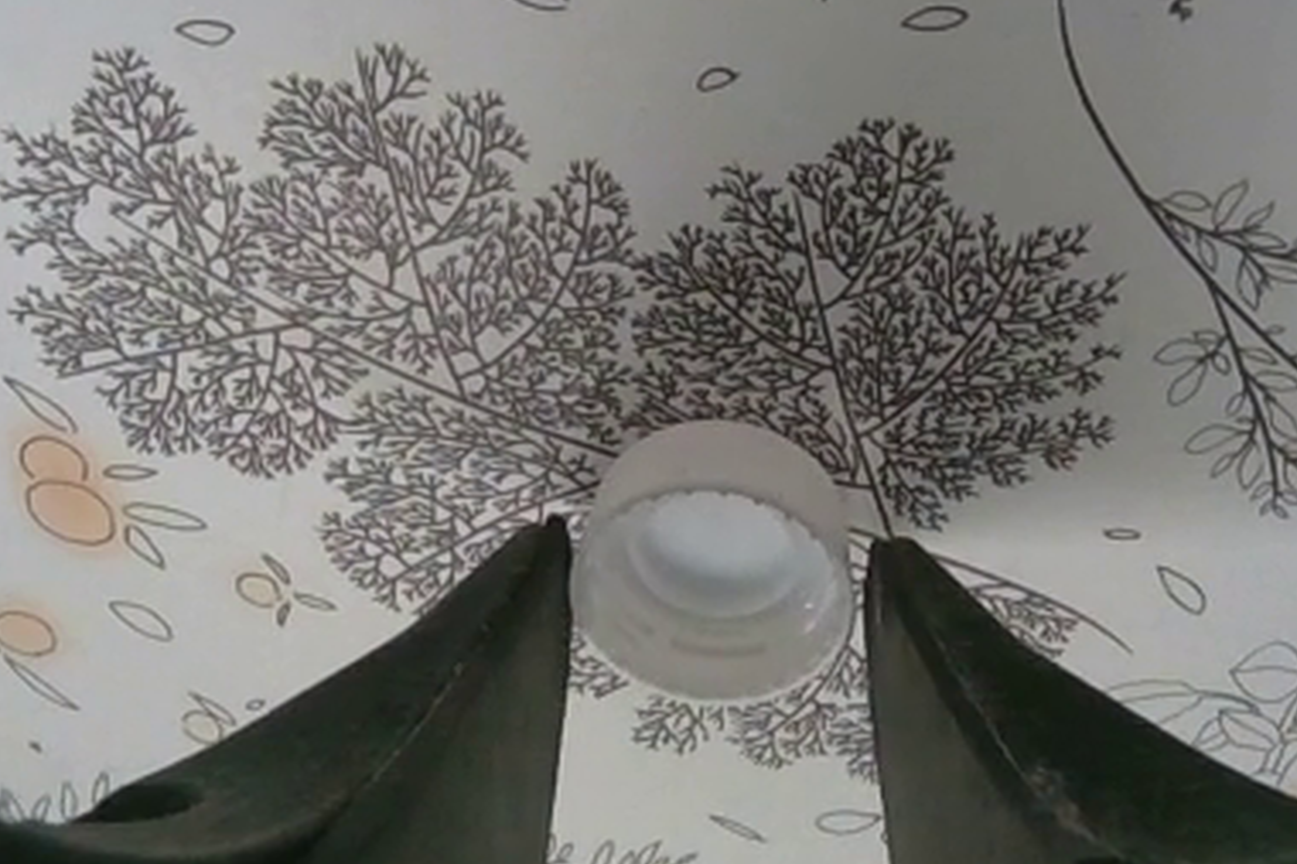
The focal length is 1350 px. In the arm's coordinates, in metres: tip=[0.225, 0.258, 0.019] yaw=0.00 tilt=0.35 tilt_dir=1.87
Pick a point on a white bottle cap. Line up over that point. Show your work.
White bottle cap: at (711, 575)
Spot straight below the gripper: (714, 556)
Gap right in the image ≈ 0.000 m
Gap up in the image ≈ 0.000 m
Image right, in the arm's axes = (cos(yaw), sin(yaw)) = (cos(0.00), sin(0.00)) = (1.000, 0.000)
Image up, in the arm's axes = (-sin(yaw), cos(yaw)) = (0.000, 1.000)
Move = gap right × image right + gap up × image up = 0.000 × (1.000, 0.000) + 0.000 × (0.000, 1.000) = (0.000, 0.000) m
Target = tip + move = (0.225, 0.258) + (0.000, 0.000) = (0.225, 0.258) m
Length of the move = √(0.000² + 0.000²) = 0.000 m
Lined up before moving (within 0.02 m)? 0.000 < 0.02, so yes
